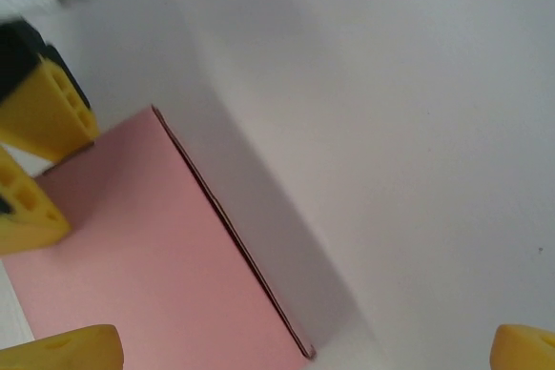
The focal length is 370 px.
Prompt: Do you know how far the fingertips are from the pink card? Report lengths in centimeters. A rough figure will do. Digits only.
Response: 11

